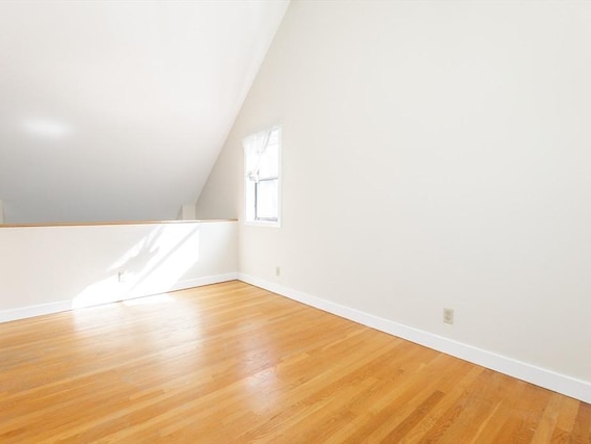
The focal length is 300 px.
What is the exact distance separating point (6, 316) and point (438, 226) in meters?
3.99

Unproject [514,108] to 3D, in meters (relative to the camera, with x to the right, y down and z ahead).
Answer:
(1.39, -0.72, 1.92)

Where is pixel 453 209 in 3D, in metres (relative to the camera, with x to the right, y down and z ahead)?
(1.16, -0.09, 2.22)

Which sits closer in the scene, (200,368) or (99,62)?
(200,368)

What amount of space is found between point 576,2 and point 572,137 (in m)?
0.74

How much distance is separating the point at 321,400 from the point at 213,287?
8.92 ft

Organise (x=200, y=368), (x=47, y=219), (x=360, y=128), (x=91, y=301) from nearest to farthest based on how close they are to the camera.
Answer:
(x=200, y=368), (x=360, y=128), (x=91, y=301), (x=47, y=219)

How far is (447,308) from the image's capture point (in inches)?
90.1

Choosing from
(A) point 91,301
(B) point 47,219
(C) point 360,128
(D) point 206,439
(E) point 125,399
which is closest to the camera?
(D) point 206,439

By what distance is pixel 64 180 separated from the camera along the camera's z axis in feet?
13.9

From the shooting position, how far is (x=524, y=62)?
1870mm

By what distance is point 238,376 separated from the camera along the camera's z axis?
1.94 m

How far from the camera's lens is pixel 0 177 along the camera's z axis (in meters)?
3.82

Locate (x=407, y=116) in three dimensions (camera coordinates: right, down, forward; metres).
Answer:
(0.91, -0.85, 2.45)

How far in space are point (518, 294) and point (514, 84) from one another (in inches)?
52.7

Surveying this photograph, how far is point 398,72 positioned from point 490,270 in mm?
1702

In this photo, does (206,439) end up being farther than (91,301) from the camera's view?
No

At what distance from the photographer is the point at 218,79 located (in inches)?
156

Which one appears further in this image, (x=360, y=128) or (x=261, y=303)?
(x=261, y=303)

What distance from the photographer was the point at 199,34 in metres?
3.39

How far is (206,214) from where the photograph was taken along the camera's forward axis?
220 inches

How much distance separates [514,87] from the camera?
6.27ft

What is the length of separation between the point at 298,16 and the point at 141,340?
3695 mm
